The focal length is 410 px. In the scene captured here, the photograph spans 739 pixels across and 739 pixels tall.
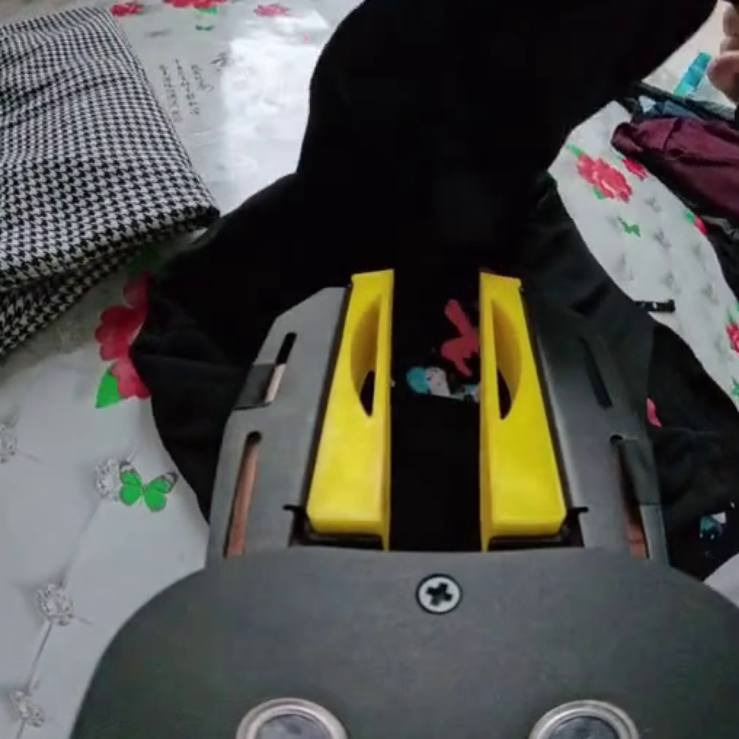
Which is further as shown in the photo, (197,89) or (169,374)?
(197,89)

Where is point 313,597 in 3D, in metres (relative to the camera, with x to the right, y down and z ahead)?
(-0.009, 0.033, 0.055)

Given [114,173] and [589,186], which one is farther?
[589,186]

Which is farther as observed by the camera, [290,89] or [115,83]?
[290,89]

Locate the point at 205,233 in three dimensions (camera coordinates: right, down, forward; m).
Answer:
(-0.158, -0.119, 0.358)

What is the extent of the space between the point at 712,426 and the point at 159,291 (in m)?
0.62

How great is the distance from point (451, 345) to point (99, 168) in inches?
14.80

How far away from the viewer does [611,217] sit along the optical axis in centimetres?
56.0

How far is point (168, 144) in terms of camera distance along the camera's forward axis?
36.1 cm

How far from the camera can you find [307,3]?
2.152 ft

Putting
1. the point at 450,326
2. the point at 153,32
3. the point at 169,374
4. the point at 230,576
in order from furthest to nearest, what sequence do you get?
the point at 153,32
the point at 450,326
the point at 169,374
the point at 230,576

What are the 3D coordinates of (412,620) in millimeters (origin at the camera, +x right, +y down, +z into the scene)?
(4, 35, 52)

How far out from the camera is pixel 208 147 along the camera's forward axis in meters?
0.44

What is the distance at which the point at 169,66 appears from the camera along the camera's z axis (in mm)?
486

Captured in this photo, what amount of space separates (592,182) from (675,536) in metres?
0.58

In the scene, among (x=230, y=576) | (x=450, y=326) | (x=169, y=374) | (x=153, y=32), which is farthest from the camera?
(x=153, y=32)

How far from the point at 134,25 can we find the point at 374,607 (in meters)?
0.90

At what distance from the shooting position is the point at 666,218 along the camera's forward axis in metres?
0.61

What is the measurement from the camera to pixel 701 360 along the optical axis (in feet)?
1.53

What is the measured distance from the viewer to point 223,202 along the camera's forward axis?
410 mm

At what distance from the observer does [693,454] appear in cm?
34.1

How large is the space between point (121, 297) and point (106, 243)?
0.06 metres

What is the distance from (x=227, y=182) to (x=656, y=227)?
27.87 inches
